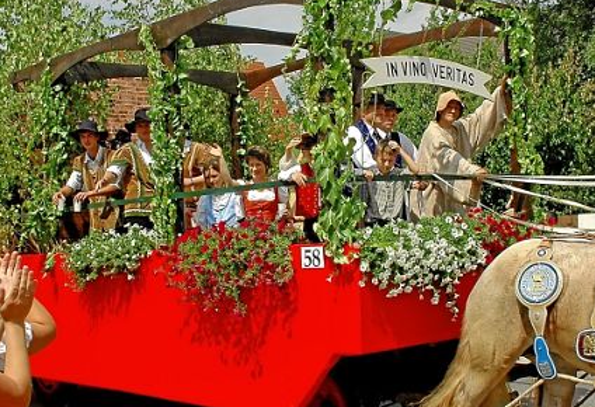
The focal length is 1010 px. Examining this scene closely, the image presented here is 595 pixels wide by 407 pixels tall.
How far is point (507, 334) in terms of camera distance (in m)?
6.00

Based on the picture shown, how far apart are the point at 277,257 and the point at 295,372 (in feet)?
2.49

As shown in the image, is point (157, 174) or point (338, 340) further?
point (157, 174)

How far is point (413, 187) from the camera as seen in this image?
750cm

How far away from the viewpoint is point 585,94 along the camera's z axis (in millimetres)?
16115

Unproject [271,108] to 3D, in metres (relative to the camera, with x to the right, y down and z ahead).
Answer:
(-0.30, -1.10, 11.78)

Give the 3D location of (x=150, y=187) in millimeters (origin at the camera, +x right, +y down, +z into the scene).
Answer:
(-1354, -154, 9547)

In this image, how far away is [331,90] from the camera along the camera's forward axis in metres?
6.50

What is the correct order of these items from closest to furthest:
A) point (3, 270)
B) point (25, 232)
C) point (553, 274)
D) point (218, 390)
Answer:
point (3, 270)
point (553, 274)
point (218, 390)
point (25, 232)

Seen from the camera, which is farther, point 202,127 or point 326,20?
point 202,127

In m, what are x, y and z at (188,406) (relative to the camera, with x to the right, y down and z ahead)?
(-1.03, 1.93, 9.85)

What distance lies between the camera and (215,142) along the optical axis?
11700 millimetres

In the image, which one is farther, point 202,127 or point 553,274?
point 202,127

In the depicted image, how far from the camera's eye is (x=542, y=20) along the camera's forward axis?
1317 inches

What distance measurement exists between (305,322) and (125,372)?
7.24 feet

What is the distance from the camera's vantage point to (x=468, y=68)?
718 cm

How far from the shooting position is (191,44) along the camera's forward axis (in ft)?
26.7

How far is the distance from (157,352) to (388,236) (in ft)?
8.13

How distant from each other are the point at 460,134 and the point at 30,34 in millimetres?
6261

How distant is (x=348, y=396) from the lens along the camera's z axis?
6905 millimetres

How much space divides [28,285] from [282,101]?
951 centimetres

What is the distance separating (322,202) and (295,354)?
3.39ft

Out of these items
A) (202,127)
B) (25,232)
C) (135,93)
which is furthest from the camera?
(135,93)
